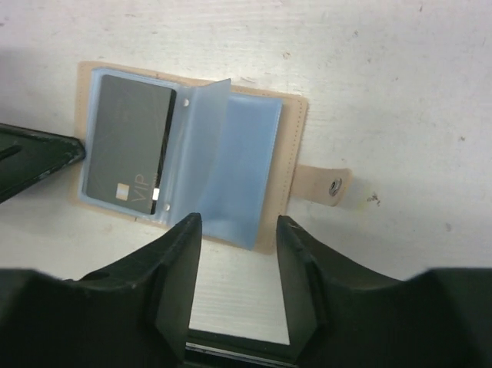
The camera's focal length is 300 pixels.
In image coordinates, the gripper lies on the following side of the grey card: right.
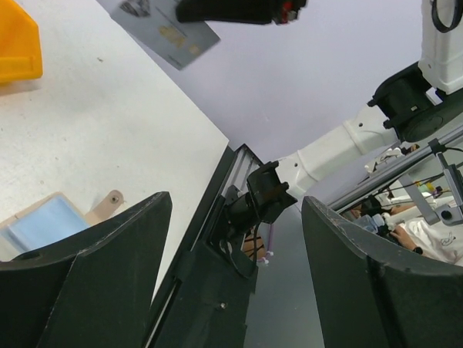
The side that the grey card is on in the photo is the left.
